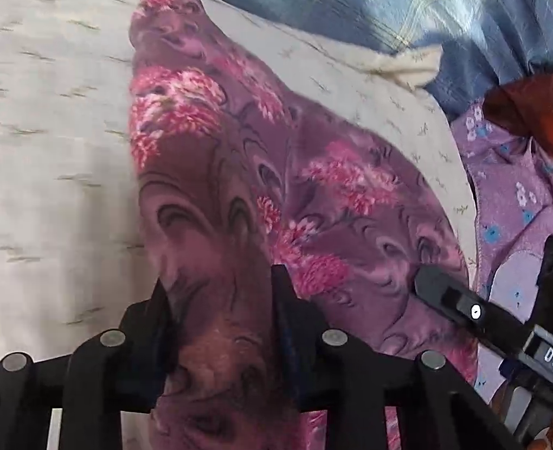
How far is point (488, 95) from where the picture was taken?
20.81 inches

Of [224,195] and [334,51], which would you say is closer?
[224,195]

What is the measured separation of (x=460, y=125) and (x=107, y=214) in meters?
0.594

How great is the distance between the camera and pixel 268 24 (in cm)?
35.3

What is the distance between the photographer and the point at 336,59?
15.60 inches

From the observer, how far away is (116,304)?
0.167 metres

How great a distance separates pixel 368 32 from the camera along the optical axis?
1.328 ft

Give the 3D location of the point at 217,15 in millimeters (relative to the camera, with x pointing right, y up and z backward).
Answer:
(-59, 230, -310)

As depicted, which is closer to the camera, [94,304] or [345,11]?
[94,304]

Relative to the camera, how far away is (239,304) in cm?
10.7

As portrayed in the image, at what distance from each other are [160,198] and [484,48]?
66.1 cm

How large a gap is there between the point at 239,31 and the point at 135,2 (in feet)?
0.389

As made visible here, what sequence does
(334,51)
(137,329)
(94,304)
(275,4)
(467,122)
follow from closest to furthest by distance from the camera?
1. (137,329)
2. (94,304)
3. (275,4)
4. (334,51)
5. (467,122)

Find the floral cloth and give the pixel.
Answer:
(240,169)

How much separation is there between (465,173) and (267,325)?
0.462 meters

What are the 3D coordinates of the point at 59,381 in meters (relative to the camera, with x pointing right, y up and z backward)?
(-0.052, -0.042, -0.065)

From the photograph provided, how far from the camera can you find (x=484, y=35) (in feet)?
1.499

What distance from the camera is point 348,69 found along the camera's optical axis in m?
0.404
